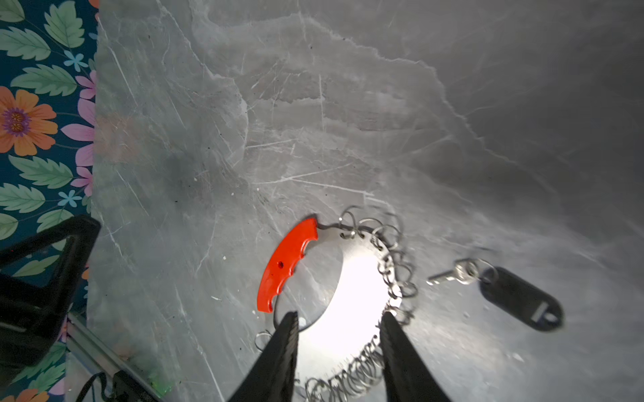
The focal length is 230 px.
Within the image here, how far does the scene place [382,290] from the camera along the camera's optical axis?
7.59 inches

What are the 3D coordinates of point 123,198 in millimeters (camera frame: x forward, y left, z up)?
(375, 356, -7)

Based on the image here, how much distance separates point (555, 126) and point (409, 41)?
116 mm

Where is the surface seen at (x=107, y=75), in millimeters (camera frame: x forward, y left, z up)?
(391, 398, 193)

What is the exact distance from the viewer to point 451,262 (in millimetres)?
170

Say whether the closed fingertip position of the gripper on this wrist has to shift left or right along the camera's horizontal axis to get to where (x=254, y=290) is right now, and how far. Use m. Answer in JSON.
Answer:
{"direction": "left", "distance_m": 0.093}

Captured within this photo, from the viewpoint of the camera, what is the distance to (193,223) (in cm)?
29.9

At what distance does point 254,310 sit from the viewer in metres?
0.255

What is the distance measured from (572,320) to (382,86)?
0.200 m

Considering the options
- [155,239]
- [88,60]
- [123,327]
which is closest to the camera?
[155,239]

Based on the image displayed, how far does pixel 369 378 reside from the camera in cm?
19.8

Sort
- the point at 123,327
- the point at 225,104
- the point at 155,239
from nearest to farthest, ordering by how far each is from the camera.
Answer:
the point at 225,104 → the point at 155,239 → the point at 123,327

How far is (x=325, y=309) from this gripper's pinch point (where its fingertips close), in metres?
0.134

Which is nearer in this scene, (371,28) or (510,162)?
(510,162)

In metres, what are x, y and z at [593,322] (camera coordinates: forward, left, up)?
(0.138, -0.156, -0.074)

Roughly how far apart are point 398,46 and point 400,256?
16.1cm

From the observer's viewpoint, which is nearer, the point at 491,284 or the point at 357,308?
the point at 491,284

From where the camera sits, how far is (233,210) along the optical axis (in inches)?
10.49

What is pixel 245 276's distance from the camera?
261 millimetres

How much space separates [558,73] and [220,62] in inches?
12.61

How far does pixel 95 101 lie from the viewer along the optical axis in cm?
41.1

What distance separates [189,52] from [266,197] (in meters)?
0.220

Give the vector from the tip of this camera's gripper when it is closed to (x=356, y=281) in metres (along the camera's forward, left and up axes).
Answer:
(0.108, -0.019, -0.023)

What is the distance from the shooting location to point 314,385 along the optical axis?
0.221 metres

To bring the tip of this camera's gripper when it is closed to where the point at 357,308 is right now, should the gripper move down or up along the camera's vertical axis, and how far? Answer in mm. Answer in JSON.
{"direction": "down", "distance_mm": 46}

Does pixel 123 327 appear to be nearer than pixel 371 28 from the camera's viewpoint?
No
